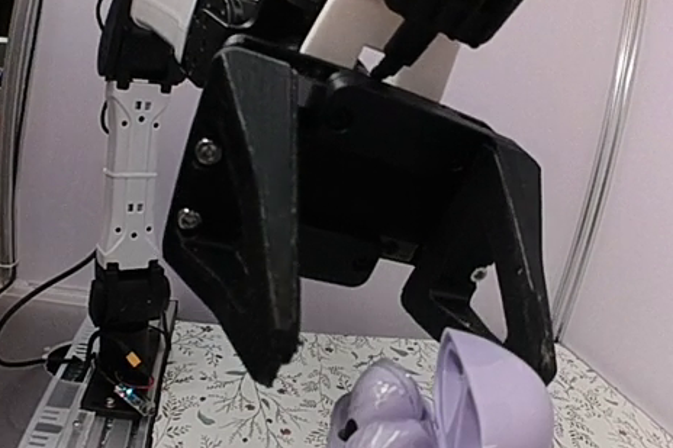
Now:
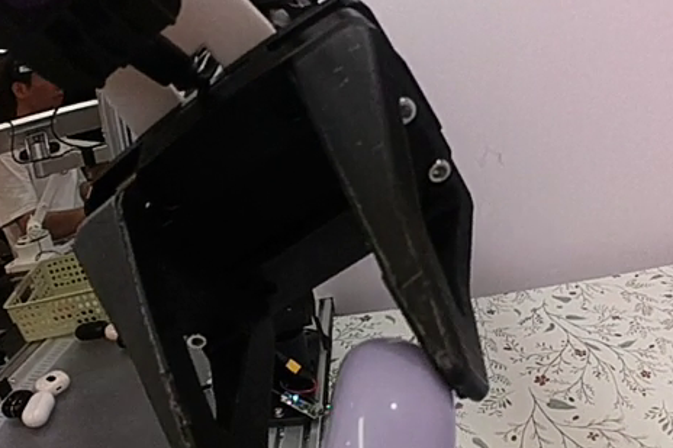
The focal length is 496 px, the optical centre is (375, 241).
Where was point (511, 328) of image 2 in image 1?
[346, 369]
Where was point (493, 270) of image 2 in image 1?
[338, 311]
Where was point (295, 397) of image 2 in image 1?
[128, 391]
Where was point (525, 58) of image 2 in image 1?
hidden
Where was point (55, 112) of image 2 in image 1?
out of view
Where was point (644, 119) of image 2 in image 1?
hidden
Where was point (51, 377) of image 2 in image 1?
out of view
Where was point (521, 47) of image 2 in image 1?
hidden
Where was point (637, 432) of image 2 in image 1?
out of view
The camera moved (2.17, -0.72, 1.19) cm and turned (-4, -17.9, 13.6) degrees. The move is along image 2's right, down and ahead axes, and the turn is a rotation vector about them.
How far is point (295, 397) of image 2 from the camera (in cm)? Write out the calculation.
Same point in image 1: (128, 391)
Lens distortion: too large to triangulate
Depth by eye ≈ 52.7 cm
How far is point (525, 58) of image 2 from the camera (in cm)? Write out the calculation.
Same point in image 1: hidden, so can't triangulate
Depth by eye ≈ 69.6 cm
